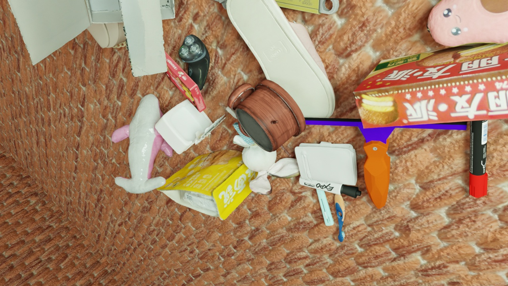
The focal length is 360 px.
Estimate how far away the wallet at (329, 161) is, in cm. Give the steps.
Edge pixels: (295, 157), (356, 162)
Real size parallel to the image plane ≈ 11.8 cm
Size in the image = √((356 - 295)² + (162 - 157)²) = 61 px
Depth = focal length · real size / size in the image = 360 · 11.8 / 61 = 69.6 cm
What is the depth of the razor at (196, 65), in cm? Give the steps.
Edge pixels: (184, 37), (205, 80)
Real size parallel to the image plane ≈ 10.0 cm
Size in the image = √((205 - 184)² + (80 - 37)²) = 48 px
Depth = focal length · real size / size in the image = 360 · 10.0 / 48 = 75.0 cm
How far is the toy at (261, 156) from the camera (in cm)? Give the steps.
Edge pixels: (234, 136), (299, 174)
Real size parallel to the image plane ≈ 15.9 cm
Size in the image = √((299 - 234)² + (174 - 136)²) = 75 px
Depth = focal length · real size / size in the image = 360 · 15.9 / 75 = 76.3 cm
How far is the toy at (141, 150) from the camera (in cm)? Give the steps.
Edge pixels: (143, 97), (149, 191)
Real size parallel to the image plane ≈ 24.8 cm
Size in the image = √((149 - 143)² + (191 - 97)²) = 94 px
Depth = focal length · real size / size in the image = 360 · 24.8 / 94 = 95.0 cm
